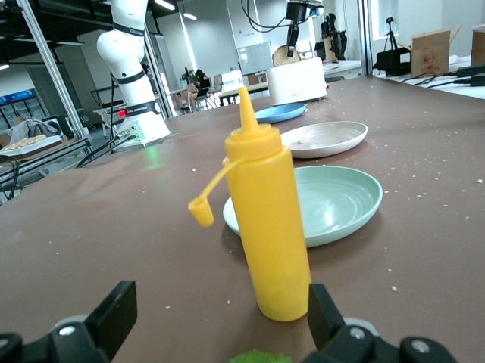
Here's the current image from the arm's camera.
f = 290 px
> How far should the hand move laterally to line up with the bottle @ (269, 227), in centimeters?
right: 2.8 cm
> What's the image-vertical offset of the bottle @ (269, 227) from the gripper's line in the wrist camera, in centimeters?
up: 2.5 cm
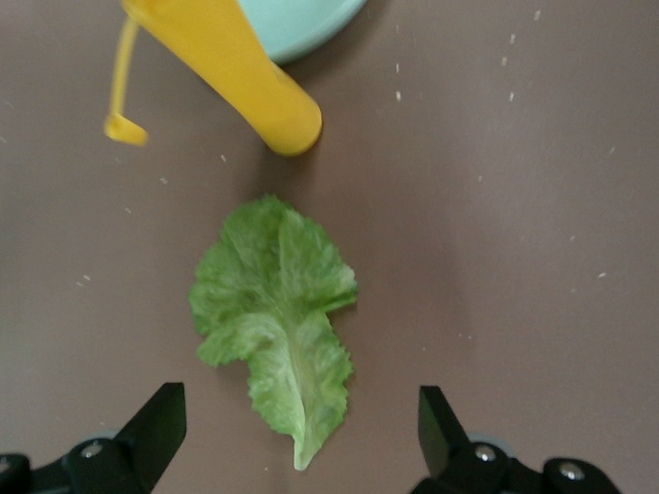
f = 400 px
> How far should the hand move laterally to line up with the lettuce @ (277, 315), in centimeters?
left: 2.2 cm
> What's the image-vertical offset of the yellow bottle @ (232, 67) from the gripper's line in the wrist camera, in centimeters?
up: 14.7 cm
